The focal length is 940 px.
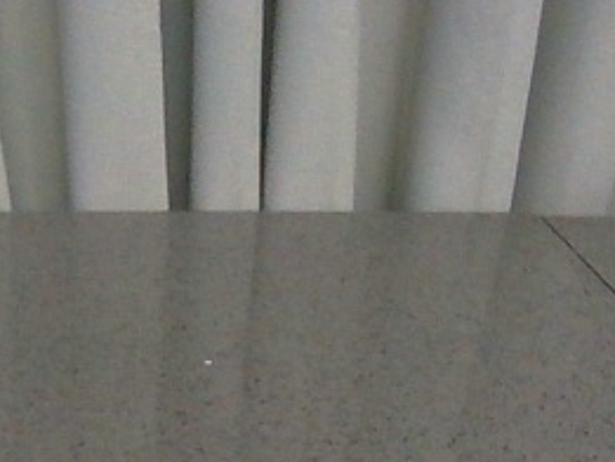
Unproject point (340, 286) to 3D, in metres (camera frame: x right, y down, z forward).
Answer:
(0.018, 0.033, 0.557)

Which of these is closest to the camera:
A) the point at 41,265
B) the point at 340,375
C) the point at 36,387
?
the point at 36,387

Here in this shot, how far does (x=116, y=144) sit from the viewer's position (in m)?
0.63

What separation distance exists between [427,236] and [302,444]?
0.26m

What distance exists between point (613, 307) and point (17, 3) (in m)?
0.41

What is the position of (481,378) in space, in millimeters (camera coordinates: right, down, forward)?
(83, 72, 468)

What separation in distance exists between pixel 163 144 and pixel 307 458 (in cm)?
31.5

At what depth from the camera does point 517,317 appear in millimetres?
538

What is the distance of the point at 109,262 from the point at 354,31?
0.21 m

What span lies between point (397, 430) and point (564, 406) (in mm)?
85

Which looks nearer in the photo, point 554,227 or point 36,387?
point 36,387

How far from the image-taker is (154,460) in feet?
1.24

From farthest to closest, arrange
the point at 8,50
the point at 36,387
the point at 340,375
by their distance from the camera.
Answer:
the point at 8,50, the point at 340,375, the point at 36,387

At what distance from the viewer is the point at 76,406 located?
16.20 inches

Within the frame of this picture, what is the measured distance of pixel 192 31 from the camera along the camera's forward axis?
2.092 feet

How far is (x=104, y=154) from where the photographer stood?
0.64 meters

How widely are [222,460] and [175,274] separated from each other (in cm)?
18.9

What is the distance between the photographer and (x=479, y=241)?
2.092 ft

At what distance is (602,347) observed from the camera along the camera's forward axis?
0.51m

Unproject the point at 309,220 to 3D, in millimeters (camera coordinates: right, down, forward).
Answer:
(0, -6, 648)

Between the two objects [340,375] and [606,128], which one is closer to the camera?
[340,375]

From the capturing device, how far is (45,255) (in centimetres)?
56.5

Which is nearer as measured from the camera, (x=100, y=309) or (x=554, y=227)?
(x=100, y=309)
